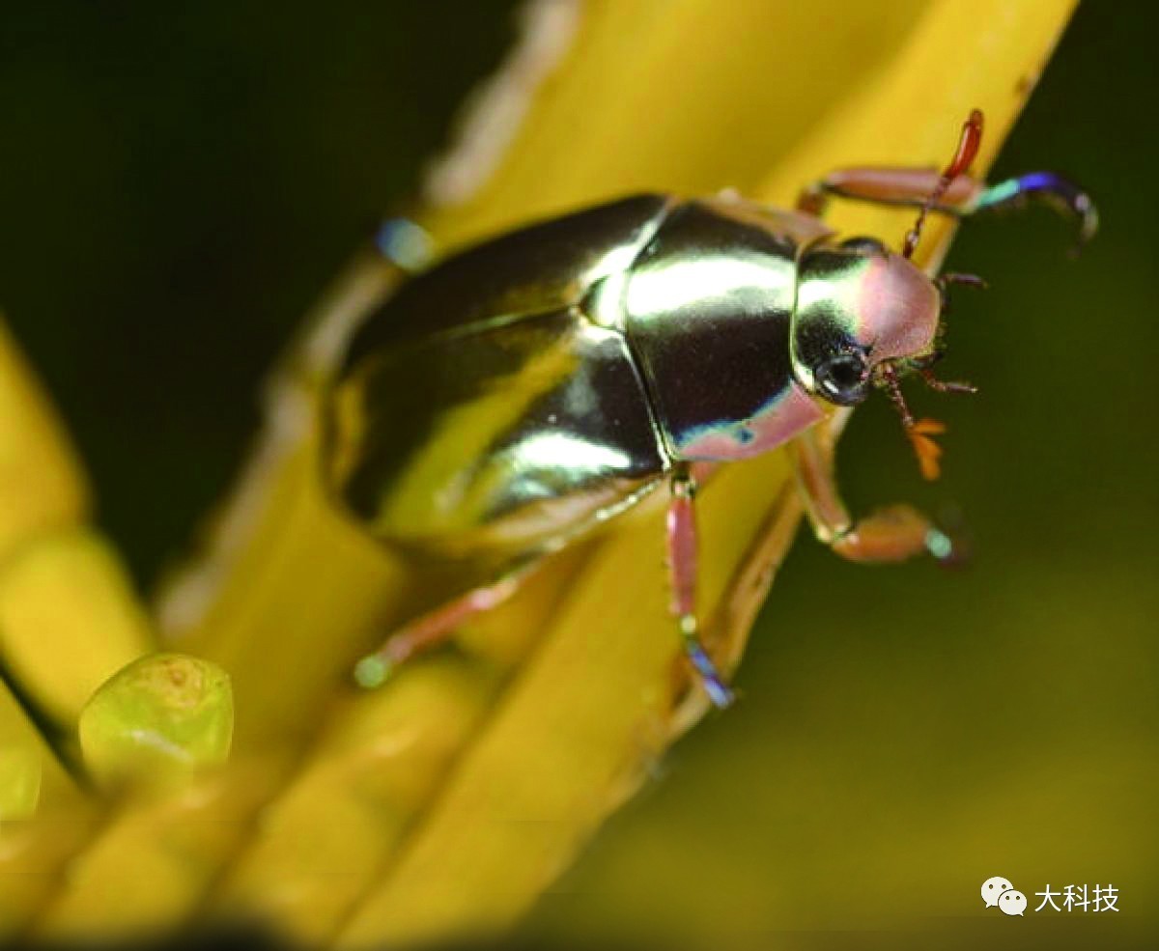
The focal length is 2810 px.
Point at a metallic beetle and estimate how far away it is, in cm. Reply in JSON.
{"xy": [637, 378], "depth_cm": 11.6}
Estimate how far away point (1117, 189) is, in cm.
11.7
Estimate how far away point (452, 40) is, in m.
0.131
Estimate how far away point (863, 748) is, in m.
0.117
